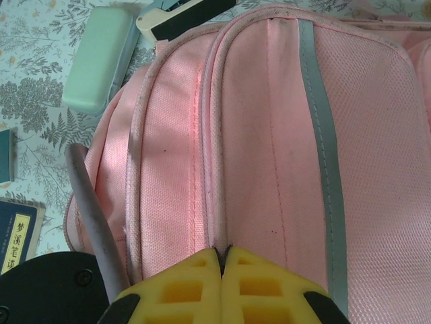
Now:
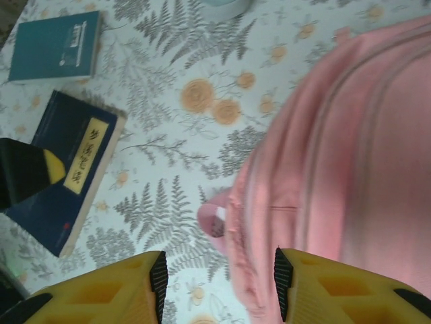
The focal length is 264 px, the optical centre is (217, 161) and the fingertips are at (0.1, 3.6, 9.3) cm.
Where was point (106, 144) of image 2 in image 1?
[31, 232]
